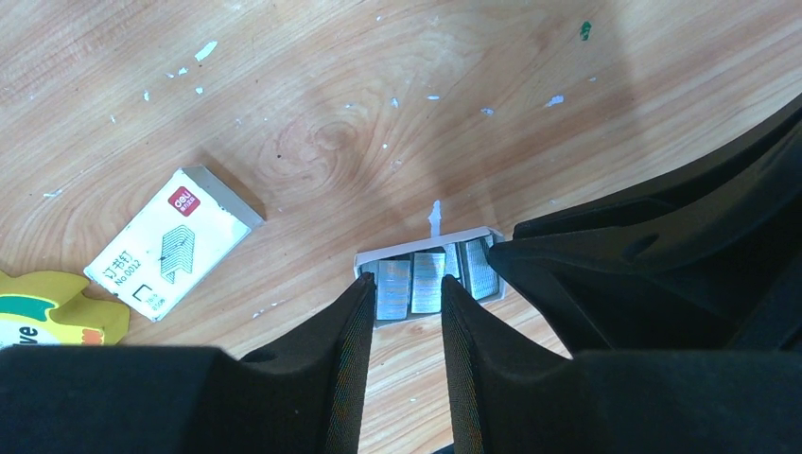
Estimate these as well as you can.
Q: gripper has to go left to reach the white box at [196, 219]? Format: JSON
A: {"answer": true}
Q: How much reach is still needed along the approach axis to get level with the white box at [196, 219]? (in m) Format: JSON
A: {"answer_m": 0.011}
